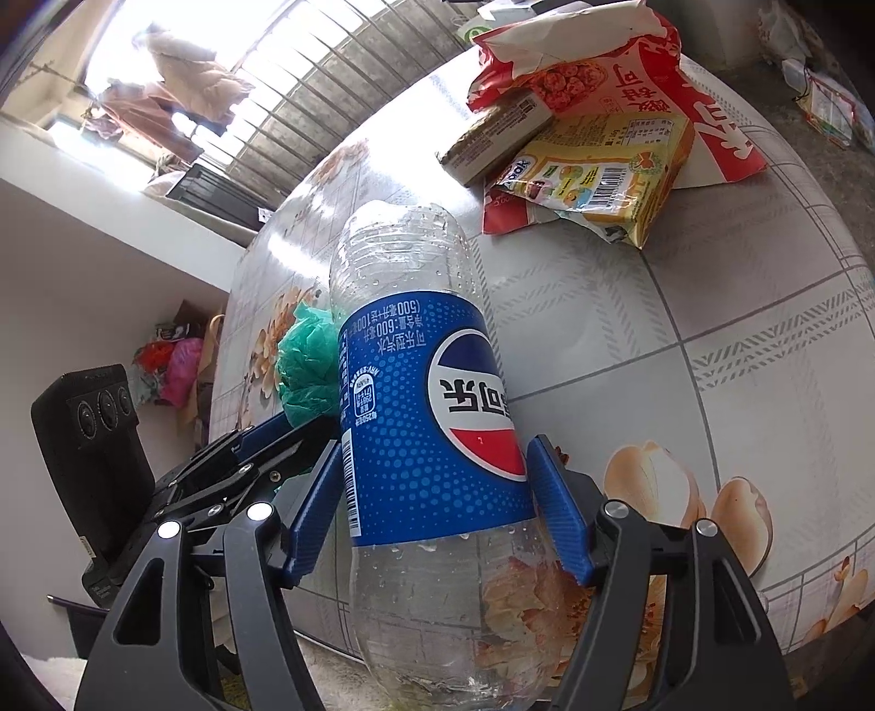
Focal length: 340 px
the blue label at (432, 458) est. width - 2.2 in
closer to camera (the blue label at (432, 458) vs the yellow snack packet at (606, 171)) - The blue label
